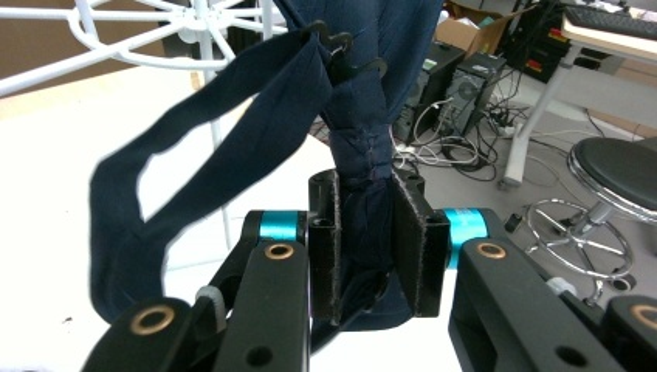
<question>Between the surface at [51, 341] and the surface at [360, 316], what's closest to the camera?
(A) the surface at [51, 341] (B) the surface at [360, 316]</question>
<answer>(B)</answer>
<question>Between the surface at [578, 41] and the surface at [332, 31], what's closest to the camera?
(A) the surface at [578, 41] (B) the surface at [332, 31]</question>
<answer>(B)</answer>
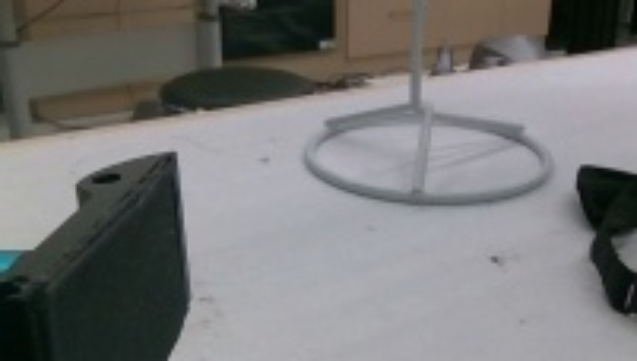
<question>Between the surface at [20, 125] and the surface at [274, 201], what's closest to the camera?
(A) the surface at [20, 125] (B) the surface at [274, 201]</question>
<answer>(B)</answer>
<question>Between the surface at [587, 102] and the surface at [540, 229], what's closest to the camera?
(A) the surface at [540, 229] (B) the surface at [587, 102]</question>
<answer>(A)</answer>
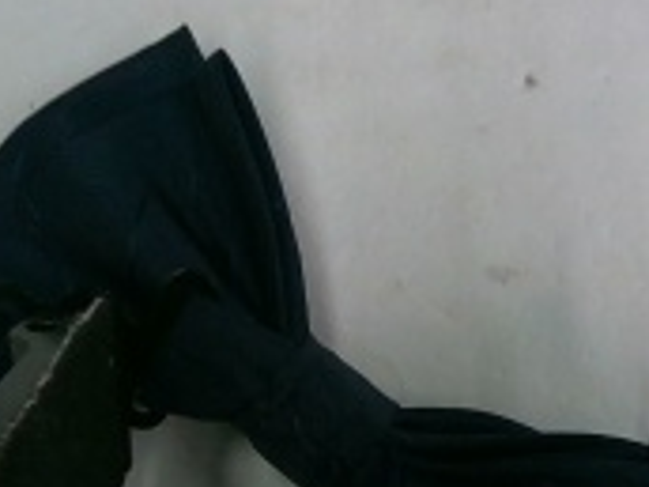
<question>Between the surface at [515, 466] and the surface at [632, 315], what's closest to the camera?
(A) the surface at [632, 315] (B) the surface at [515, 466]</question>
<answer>(B)</answer>
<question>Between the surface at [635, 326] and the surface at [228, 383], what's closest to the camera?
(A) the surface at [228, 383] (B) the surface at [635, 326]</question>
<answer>(A)</answer>
